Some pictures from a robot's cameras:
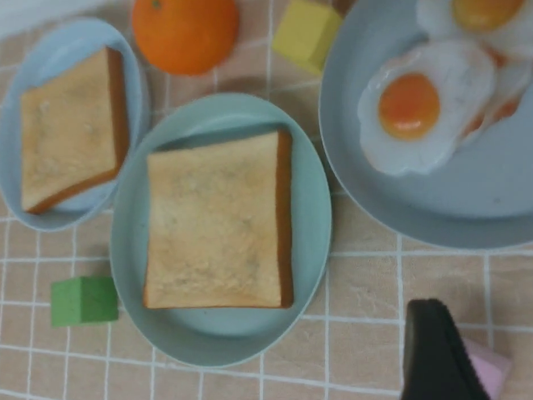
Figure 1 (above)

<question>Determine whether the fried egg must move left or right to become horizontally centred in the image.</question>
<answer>left</answer>
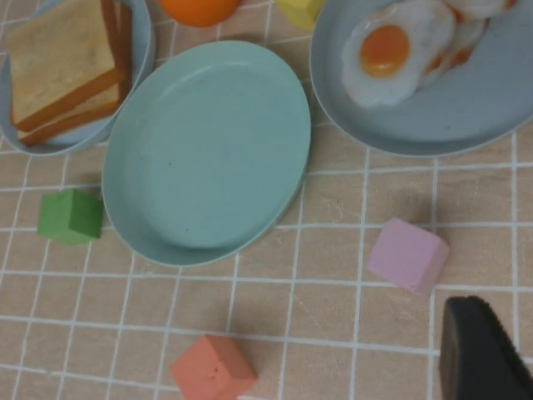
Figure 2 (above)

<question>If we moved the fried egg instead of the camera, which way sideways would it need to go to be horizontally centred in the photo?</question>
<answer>left</answer>
